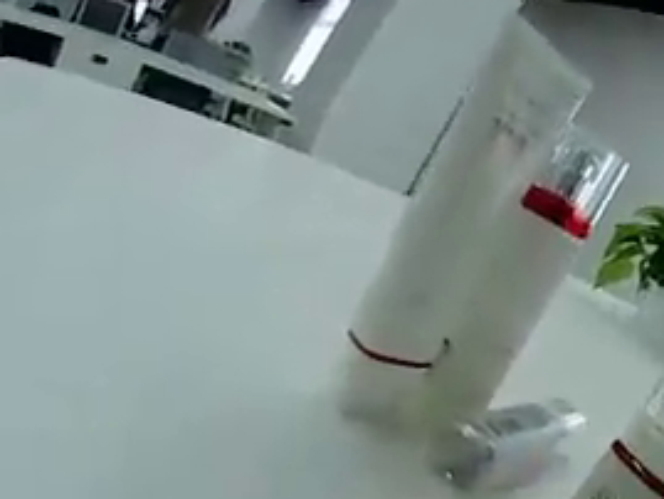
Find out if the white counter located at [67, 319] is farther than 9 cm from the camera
yes

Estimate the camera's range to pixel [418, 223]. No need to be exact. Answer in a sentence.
Pixel [418, 223] has a depth from the camera of 21 cm.

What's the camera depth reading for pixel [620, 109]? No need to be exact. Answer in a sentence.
From the lens, pixel [620, 109] is about 260 cm away.

